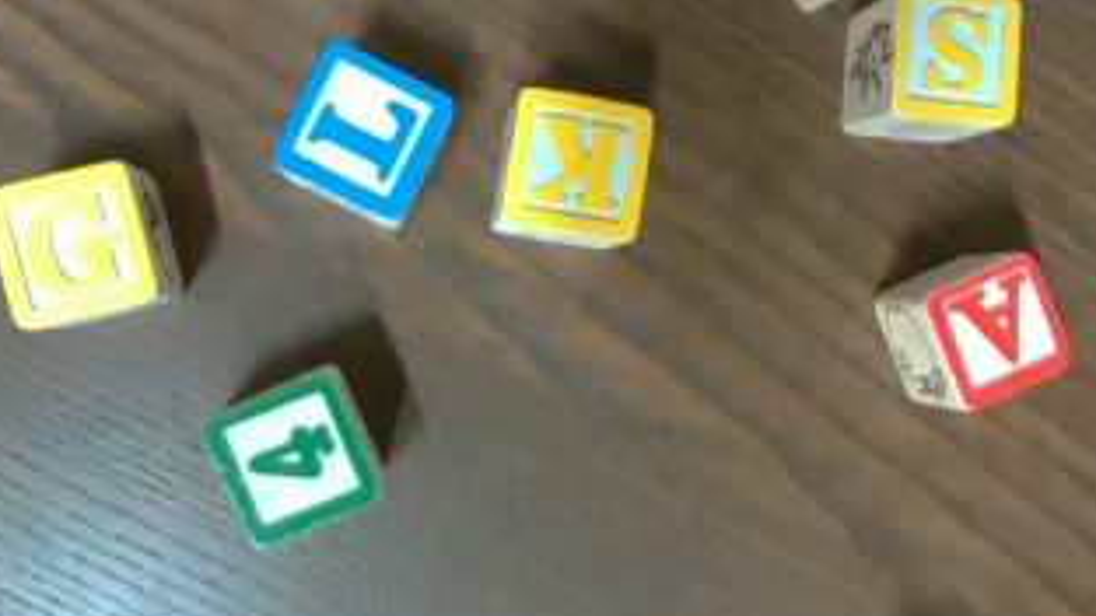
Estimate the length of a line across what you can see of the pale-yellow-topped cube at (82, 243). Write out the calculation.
True size ≈ 3.0 cm
Edges: (65, 174), (100, 316)
Apparent size = √((100 - 65)² + (316 - 174)²) = 146 px
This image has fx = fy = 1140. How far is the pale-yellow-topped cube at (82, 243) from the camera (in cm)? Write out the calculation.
Distance from the camera = focal length · true size / apparent size = 1140 · 3.0 / 146 = 23.4 cm
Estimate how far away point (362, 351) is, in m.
0.275
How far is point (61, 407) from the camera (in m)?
0.266
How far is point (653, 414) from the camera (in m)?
0.284
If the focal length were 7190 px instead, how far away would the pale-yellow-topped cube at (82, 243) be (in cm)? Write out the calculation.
Distance from the camera = focal length · true size / apparent size = 7190 · 3.0 / 146 = 147.7 cm
